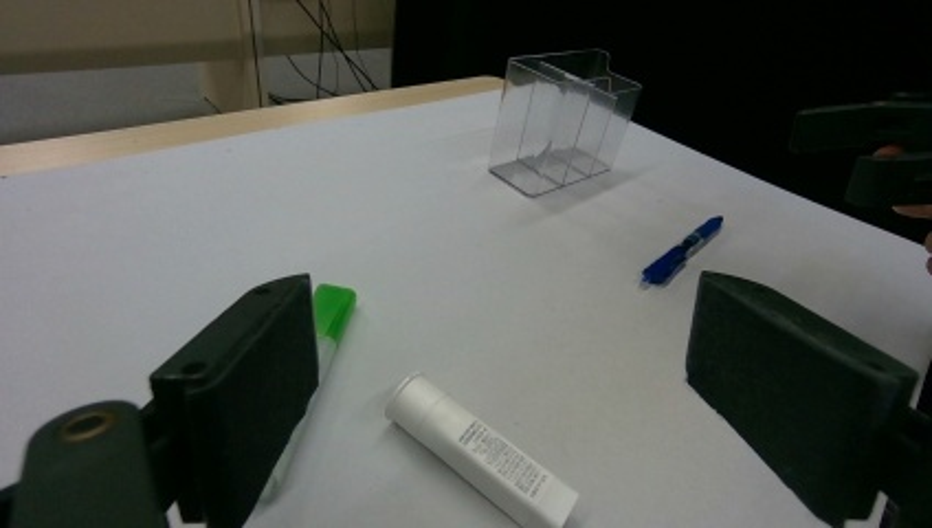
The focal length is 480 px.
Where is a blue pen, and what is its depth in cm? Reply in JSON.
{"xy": [669, 265], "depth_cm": 35.1}
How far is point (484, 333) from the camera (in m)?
0.284
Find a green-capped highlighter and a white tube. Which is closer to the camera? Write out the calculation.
Green-capped highlighter: at (335, 298), depth ≈ 26.8 cm
White tube: at (515, 482), depth ≈ 19.2 cm
Comparison: 19.2 < 26.8
Closer: white tube
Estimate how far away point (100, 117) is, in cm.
181.2
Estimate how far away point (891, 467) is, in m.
0.063
